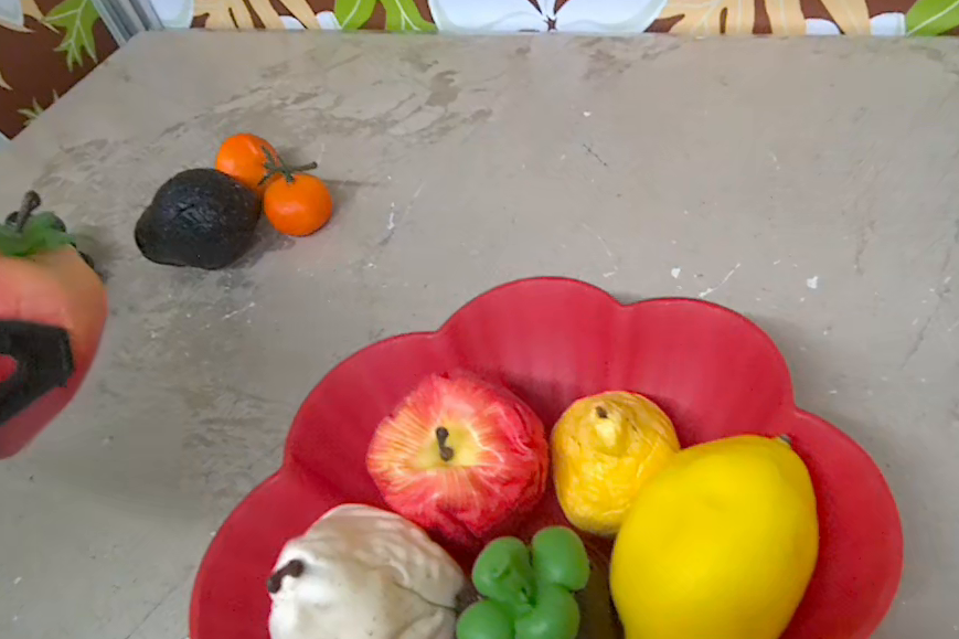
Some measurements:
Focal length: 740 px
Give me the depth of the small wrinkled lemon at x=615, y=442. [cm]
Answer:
28.2
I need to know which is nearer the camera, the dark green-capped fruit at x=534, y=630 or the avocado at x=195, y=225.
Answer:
dark green-capped fruit
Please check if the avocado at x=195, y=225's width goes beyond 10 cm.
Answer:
No.
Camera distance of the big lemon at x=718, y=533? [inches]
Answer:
9.6
